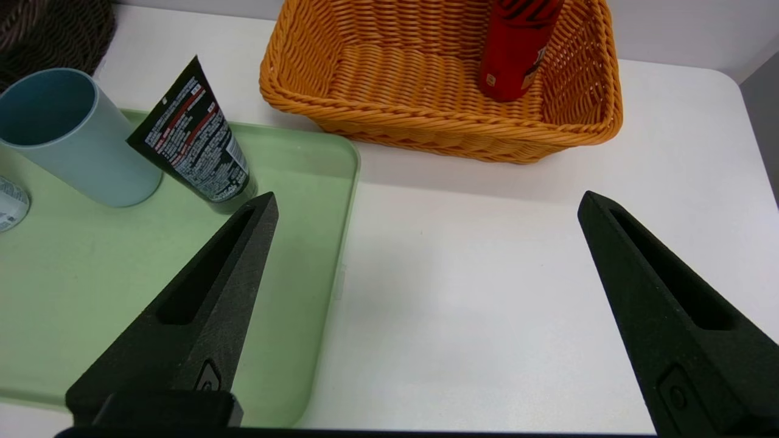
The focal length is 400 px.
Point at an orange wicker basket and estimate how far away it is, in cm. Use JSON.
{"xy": [369, 69], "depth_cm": 43.1}
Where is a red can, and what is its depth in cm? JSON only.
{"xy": [523, 19], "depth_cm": 31.8}
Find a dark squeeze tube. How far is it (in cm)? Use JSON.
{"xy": [182, 137], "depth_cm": 27.6}
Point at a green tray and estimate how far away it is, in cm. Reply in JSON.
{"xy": [93, 256], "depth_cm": 34.2}
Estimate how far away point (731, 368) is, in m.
0.06
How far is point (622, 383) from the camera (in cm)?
30.8
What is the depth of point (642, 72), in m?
0.45
